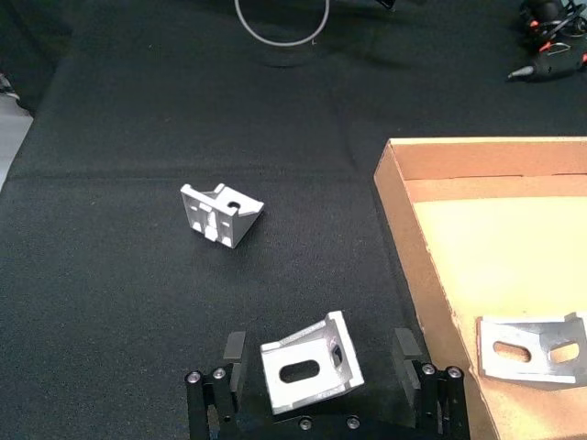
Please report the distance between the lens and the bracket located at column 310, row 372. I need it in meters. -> 0.196 m
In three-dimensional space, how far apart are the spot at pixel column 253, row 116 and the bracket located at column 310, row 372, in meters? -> 0.207 m
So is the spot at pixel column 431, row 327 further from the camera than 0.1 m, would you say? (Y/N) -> Y
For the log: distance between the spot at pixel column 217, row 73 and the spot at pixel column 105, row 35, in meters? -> 0.121 m
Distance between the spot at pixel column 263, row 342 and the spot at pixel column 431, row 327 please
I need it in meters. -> 0.097 m
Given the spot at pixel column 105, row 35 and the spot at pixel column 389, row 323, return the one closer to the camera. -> the spot at pixel column 389, row 323
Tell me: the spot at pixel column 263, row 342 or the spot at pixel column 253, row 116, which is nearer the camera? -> the spot at pixel column 263, row 342
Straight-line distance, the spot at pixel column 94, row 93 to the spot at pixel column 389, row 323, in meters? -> 0.292 m
